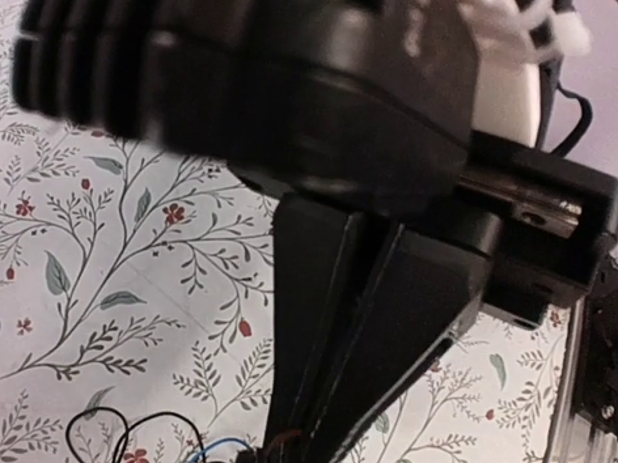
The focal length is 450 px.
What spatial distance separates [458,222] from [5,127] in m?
0.35

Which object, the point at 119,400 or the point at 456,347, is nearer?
the point at 119,400

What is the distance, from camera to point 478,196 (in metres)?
0.10

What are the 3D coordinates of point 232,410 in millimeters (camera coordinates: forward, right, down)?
(233, -42, 100)

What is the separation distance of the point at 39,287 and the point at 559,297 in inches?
10.38

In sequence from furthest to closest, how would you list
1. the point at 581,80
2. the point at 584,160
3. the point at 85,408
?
1. the point at 584,160
2. the point at 581,80
3. the point at 85,408

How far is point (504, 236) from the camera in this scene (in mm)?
99

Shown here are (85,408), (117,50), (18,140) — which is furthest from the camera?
(18,140)

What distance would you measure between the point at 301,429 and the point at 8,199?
0.27 m

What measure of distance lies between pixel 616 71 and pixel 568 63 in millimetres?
56

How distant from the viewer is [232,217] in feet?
1.00

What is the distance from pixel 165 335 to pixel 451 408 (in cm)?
19.1

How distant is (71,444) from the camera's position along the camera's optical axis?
19.3 centimetres

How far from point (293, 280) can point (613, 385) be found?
0.36 m

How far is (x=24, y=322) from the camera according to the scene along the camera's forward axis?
0.22 metres

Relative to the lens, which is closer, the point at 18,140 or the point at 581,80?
the point at 18,140

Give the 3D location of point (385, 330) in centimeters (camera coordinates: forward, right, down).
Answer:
(9.2, 1.6, 2.1)

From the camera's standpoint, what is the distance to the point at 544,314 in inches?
4.64

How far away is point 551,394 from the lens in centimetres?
30.4

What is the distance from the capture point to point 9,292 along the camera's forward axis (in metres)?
0.23

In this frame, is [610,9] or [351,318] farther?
[610,9]

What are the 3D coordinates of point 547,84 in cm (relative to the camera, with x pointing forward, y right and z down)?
(10.7, 6.6, -4.0)

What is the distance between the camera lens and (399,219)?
0.09 meters
